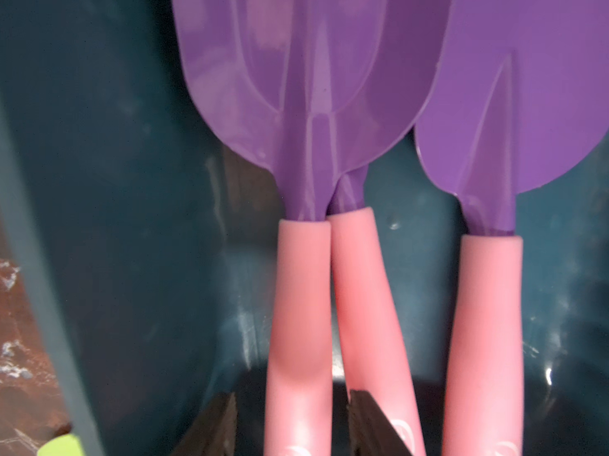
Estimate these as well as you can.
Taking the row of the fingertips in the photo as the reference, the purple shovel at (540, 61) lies above it.
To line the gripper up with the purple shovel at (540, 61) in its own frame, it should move 7.1 centimeters to the right and 9.7 centimeters up.
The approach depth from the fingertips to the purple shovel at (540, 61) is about 3.1 centimeters.
